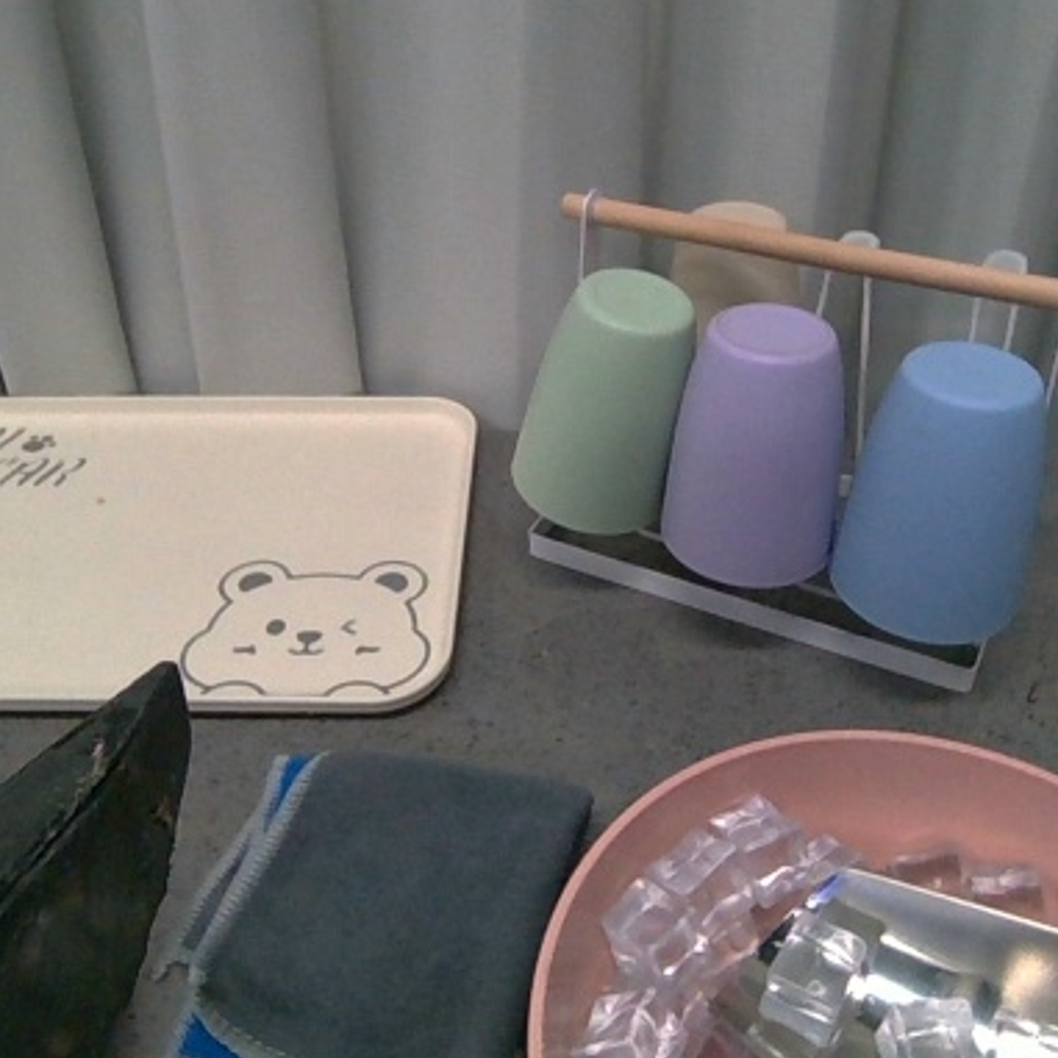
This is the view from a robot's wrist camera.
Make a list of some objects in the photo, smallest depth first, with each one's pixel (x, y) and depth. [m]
- clear ice cube: [812, 973], 0.292 m
- clear ice cube: [653, 934], 0.311 m
- clear ice cube: [1014, 889], 0.323 m
- clear ice cube: [934, 867], 0.335 m
- blue cup: [937, 529], 0.427 m
- purple cup: [751, 501], 0.461 m
- green cup: [595, 437], 0.493 m
- beige cup: [715, 279], 0.551 m

